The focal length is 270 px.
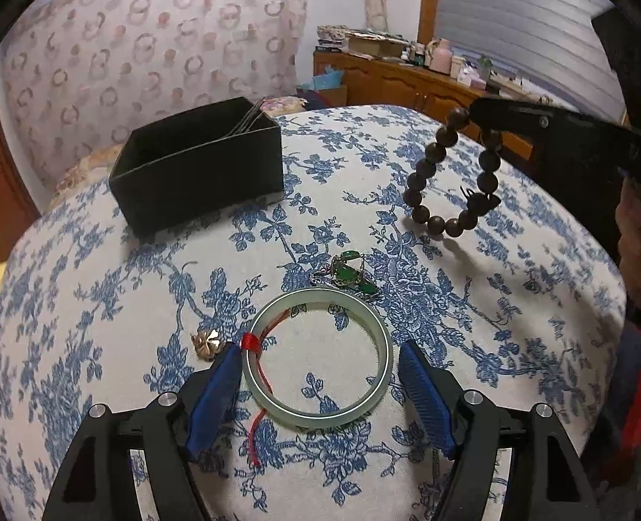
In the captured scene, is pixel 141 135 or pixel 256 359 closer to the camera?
pixel 256 359

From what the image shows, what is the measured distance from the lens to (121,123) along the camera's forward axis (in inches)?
51.36

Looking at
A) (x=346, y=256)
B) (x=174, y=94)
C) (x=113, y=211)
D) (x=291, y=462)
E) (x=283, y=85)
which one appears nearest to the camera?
(x=291, y=462)

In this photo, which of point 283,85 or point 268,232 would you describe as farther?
point 283,85

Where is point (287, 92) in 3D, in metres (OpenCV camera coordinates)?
(-0.268, -1.376, 1.856)

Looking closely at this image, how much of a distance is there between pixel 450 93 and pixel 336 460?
1497 mm

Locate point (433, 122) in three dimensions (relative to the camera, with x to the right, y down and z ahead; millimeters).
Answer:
(185, -230, 370)

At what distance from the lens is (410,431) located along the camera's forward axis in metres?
0.097

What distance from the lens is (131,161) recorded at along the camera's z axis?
187 millimetres

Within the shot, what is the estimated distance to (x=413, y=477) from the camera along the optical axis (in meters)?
0.082

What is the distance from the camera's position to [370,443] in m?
0.094

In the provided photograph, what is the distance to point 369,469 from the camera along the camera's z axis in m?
0.086

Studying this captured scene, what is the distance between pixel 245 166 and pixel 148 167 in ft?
0.231

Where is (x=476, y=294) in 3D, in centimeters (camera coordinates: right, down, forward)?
(9.9, 2.1, 14.7)

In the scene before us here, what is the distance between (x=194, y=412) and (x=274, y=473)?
4.9 centimetres

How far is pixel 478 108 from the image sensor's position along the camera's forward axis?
3.89 inches

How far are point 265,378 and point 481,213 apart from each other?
0.153 m

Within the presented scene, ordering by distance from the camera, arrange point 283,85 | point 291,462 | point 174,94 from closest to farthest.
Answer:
point 291,462
point 174,94
point 283,85

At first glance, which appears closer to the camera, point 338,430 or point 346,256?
point 338,430

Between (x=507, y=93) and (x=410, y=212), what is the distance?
5.398 ft

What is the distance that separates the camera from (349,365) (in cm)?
11.9

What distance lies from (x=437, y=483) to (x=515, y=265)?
162 mm

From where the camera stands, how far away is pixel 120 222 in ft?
0.625
